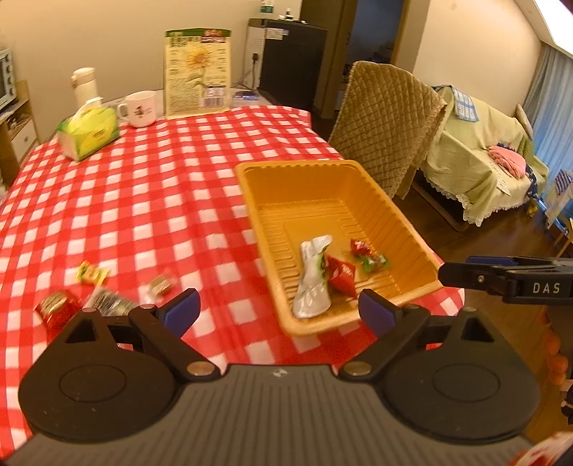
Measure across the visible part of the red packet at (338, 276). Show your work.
Real span ≈ 3.3 cm
Opposite edges: (328, 277), (354, 275)
Apparent span = √((354 - 328)² + (277 - 275)²) = 26 px
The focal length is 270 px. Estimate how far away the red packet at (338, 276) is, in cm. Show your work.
Depth = focal length × real span / apparent span = 270 × 3.3 / 26 = 34.3 cm
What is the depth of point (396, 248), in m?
0.353
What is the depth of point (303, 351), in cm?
26.6
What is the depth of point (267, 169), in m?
0.406
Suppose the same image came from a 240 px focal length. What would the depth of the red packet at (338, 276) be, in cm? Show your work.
Depth = focal length × real span / apparent span = 240 × 3.3 / 26 = 30.5 cm
